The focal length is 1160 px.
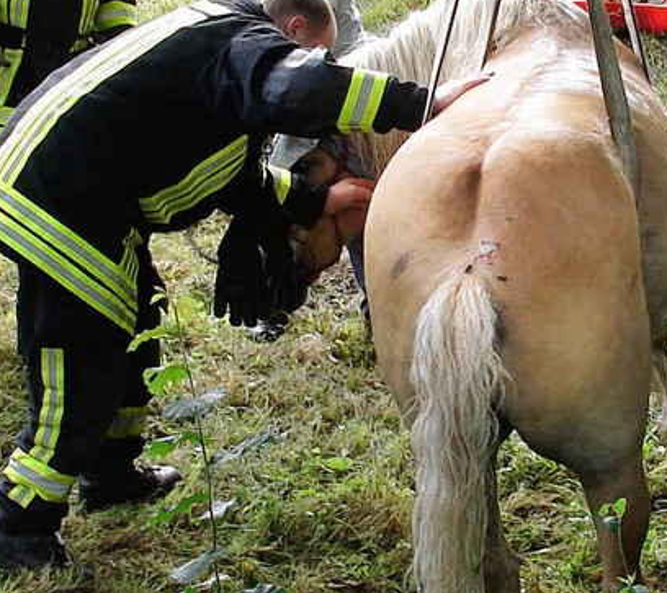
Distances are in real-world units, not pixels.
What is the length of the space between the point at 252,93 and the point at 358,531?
133cm

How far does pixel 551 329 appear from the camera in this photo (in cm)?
212

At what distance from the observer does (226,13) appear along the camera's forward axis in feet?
9.00

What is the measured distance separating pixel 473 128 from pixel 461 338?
1.71 ft

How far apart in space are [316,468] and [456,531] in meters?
1.36

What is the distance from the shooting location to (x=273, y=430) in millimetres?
3712

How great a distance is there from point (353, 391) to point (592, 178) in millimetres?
1837

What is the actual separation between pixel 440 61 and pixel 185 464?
158 cm

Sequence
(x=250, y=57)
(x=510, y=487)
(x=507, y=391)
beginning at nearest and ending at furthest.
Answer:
(x=507, y=391) → (x=250, y=57) → (x=510, y=487)

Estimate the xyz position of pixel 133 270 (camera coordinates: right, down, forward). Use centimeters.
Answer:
(-50, -7, 292)

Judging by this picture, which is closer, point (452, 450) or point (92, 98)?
point (452, 450)

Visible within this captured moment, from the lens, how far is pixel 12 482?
2947 mm

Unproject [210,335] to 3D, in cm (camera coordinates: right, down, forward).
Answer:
(-45, 14, 422)

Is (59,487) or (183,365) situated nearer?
(183,365)

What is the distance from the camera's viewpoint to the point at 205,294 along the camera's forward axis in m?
4.46

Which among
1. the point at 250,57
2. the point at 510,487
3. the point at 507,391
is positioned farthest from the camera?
the point at 510,487

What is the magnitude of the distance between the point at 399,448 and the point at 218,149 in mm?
1190

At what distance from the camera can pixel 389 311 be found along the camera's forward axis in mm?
2339

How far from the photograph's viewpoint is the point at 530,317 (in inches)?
83.5

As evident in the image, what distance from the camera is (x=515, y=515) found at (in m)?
3.32

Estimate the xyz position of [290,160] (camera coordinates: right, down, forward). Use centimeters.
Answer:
(-14, -43, 364)

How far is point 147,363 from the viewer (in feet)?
10.8

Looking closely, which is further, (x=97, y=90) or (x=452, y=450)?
(x=97, y=90)
